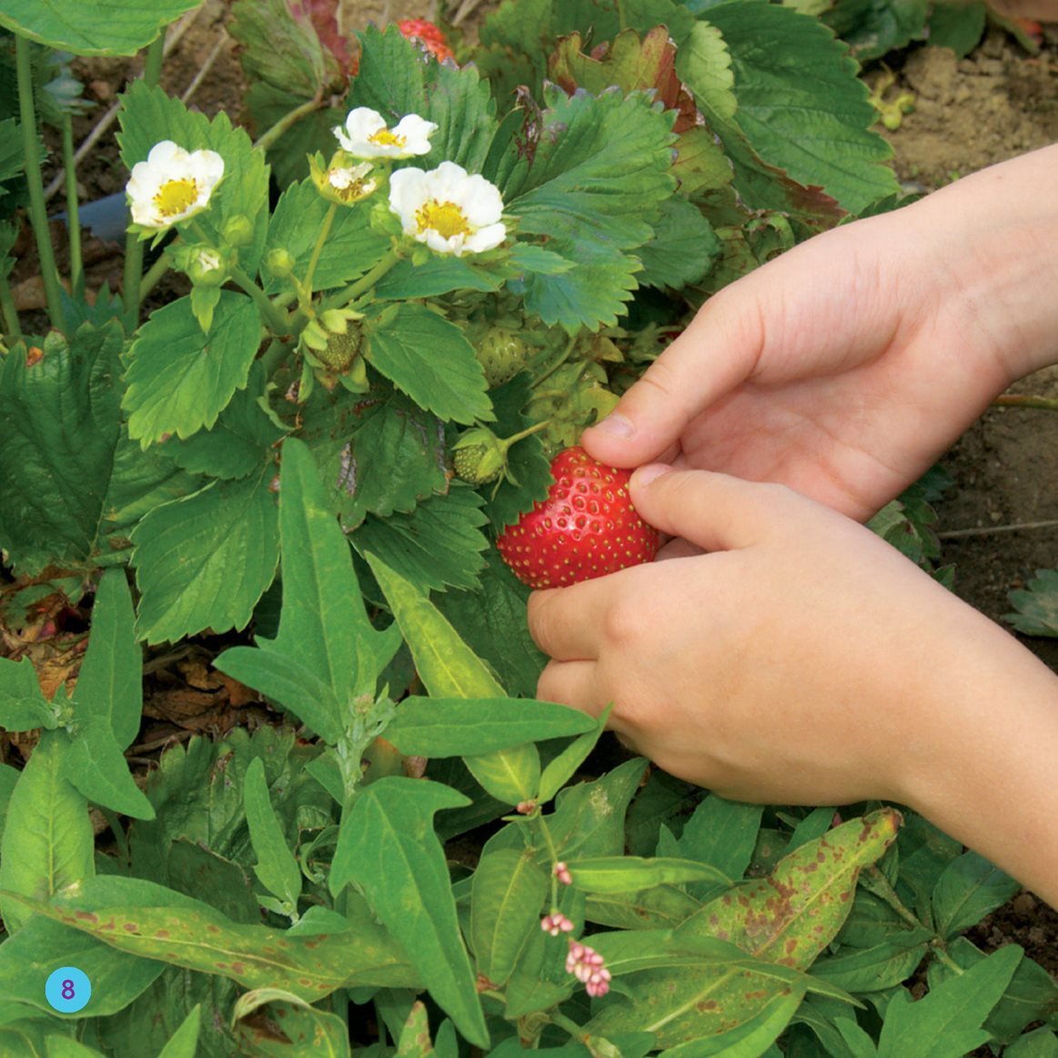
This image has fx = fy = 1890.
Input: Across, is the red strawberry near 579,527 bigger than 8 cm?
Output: no
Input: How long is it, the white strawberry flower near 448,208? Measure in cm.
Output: ~2.5 cm
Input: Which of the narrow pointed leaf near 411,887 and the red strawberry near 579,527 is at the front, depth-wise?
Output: the narrow pointed leaf
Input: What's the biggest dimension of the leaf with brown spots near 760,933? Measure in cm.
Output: ~8.0 cm
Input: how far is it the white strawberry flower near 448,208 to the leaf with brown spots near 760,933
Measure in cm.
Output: ~16.8 cm
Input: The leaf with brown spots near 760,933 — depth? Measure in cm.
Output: ~40.8 cm
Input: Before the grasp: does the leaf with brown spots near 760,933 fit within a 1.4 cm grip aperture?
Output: no
